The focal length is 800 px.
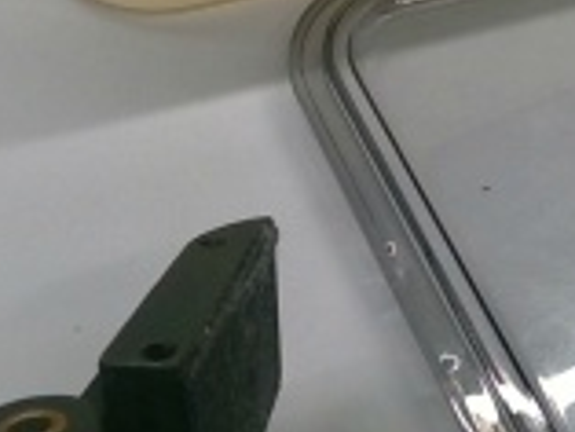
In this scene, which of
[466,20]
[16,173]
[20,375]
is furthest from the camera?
[466,20]

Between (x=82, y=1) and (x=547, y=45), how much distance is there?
99 mm

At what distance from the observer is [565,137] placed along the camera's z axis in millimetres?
151

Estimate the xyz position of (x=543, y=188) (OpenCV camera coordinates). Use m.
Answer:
(0.049, -0.005, 0.145)

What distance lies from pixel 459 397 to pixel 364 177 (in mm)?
45

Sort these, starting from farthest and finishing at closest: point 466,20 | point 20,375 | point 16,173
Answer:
point 466,20
point 16,173
point 20,375

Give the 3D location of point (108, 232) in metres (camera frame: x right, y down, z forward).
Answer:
(-0.030, 0.003, 0.141)

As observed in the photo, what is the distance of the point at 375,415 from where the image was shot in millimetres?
121

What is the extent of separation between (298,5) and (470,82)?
40 millimetres

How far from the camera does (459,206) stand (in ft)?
0.467

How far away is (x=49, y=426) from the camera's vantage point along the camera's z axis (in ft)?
0.220

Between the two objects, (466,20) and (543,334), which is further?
(466,20)

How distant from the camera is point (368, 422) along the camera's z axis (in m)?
0.120

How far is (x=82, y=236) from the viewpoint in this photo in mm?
141

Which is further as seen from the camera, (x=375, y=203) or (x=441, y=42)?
(x=441, y=42)

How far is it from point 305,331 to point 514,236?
0.137ft

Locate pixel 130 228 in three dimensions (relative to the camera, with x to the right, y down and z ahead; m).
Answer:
(-0.026, 0.002, 0.142)

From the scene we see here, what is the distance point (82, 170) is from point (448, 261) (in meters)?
0.068

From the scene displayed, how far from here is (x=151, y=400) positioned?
0.227 ft

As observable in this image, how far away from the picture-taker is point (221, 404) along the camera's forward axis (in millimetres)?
76

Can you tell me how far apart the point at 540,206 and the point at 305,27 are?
0.061 m

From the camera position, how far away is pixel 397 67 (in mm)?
162
